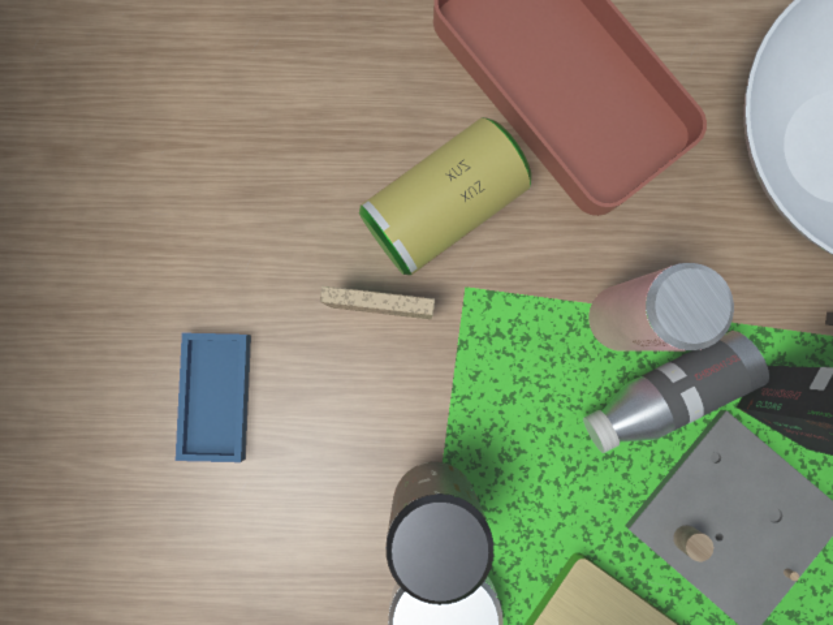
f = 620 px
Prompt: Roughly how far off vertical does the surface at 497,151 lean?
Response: about 88°

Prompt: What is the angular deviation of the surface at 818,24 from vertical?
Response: about 43°

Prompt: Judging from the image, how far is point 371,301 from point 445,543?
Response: about 17.1 cm

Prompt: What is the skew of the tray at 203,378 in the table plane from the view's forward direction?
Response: about 2°

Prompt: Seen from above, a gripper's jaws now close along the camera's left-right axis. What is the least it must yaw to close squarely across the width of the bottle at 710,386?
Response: about 64°

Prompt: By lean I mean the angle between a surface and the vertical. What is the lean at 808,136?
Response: about 90°

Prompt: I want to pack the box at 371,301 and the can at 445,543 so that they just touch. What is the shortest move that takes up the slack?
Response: about 11.3 cm

